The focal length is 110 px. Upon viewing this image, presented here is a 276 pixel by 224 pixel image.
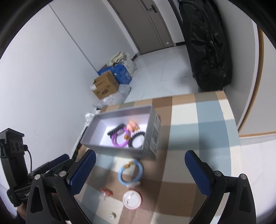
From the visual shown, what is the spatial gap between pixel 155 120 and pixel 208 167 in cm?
15.5

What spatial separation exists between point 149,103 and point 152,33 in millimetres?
2247

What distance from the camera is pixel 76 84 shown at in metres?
0.964

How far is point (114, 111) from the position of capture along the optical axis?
25.6 cm

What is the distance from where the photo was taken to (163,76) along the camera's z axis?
45.83 inches

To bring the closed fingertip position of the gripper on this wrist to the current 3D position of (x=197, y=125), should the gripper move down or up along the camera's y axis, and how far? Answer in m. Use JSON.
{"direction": "up", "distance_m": 0.025}

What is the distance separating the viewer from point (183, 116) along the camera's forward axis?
0.234m

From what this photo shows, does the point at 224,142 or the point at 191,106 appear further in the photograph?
the point at 191,106

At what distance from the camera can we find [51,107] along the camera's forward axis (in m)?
0.732

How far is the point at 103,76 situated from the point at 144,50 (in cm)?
156.4

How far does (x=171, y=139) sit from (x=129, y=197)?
0.147 meters

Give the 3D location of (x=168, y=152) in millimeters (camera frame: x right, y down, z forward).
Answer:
(54, 64, 197)

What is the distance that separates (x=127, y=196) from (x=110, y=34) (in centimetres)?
214.7

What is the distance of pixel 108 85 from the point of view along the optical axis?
1.059m

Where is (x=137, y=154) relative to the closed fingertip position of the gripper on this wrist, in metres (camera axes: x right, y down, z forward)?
(-0.008, 0.024, 0.051)

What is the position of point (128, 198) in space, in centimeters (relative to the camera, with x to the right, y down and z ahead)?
(-2.4, 15.0, 16.1)

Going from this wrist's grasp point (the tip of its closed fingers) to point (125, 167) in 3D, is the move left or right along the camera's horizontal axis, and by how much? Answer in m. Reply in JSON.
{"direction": "left", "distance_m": 0.034}

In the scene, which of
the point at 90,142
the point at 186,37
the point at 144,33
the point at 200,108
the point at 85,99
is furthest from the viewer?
the point at 144,33

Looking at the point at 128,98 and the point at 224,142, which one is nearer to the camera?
the point at 224,142

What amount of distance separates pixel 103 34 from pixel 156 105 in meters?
1.794

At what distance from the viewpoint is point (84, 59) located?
1.016 meters

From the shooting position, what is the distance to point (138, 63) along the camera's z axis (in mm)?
1824

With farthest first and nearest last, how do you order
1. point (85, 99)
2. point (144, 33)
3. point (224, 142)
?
point (144, 33), point (85, 99), point (224, 142)

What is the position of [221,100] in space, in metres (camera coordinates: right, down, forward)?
(0.197, -0.048, 0.204)

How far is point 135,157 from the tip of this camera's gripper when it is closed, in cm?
8.0

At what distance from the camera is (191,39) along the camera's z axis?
26.3 centimetres

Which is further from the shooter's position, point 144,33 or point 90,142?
point 144,33
